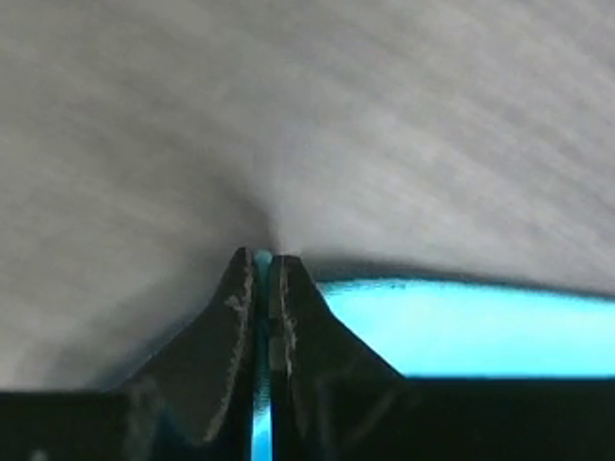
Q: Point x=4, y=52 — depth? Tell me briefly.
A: Looks like 129 millimetres.
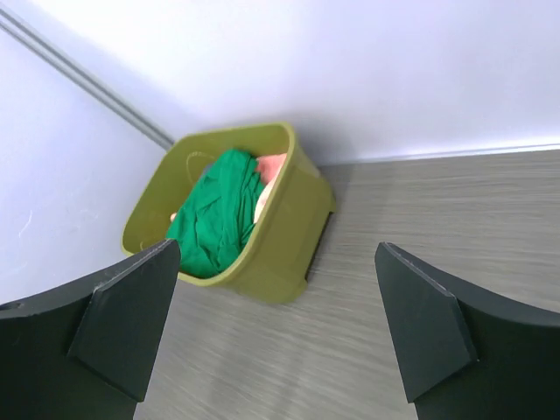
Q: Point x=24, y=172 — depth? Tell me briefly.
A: Looks like 634 millimetres.
